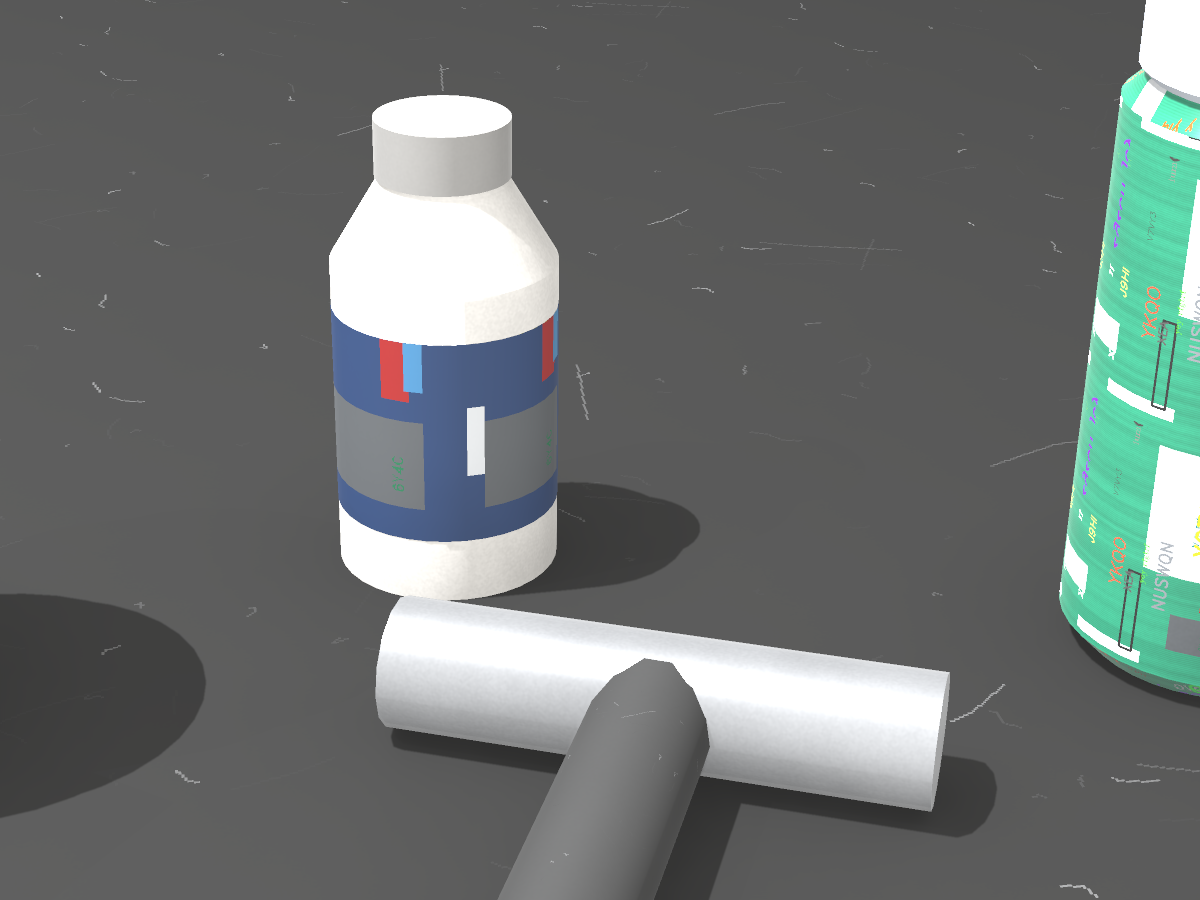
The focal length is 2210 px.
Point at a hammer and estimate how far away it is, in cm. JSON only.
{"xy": [652, 728], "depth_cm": 40.7}
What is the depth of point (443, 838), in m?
0.417
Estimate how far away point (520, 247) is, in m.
0.474
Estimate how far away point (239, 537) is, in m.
0.523
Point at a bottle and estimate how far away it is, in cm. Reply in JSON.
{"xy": [445, 360], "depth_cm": 47.2}
